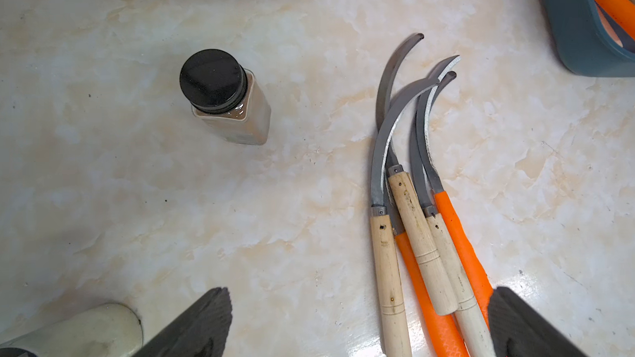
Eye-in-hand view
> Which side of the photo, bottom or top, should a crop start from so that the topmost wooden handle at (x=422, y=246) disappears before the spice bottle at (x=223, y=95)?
Bottom.
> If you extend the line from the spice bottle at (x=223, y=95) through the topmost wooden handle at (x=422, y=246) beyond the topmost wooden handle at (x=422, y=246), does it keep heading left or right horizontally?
Right.
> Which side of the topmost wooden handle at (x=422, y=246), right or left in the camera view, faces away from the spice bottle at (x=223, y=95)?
Right.
